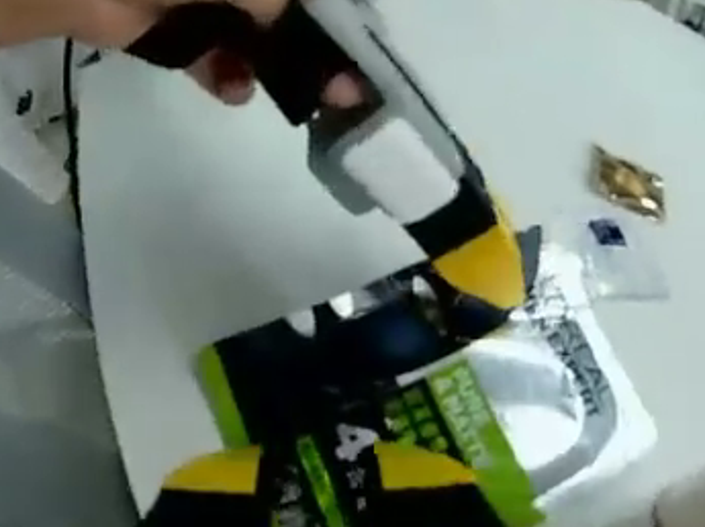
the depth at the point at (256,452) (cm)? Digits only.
10
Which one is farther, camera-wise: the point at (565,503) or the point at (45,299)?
point at (45,299)
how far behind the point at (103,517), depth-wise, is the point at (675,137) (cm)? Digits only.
18
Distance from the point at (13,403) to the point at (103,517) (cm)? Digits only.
8
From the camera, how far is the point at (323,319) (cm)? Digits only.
17
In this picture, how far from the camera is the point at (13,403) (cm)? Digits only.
15
